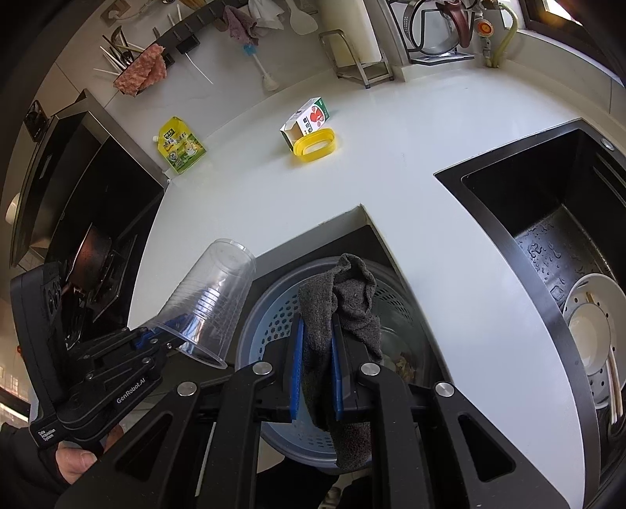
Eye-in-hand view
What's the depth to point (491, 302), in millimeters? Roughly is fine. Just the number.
155
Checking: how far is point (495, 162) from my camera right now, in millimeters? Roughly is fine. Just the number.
212
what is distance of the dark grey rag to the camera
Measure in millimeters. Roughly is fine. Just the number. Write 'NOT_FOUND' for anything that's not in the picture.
117
